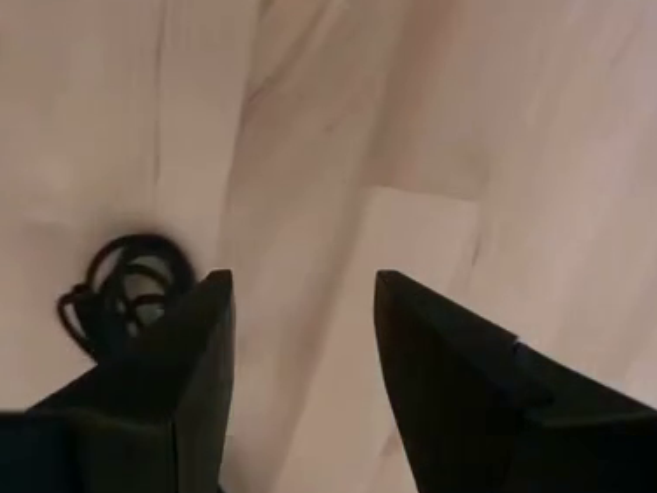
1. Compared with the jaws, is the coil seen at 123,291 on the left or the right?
left
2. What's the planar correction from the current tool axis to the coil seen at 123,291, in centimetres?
6.0 centimetres left; 5.0 centimetres down
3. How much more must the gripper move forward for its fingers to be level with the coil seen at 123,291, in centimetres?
8.4 centimetres
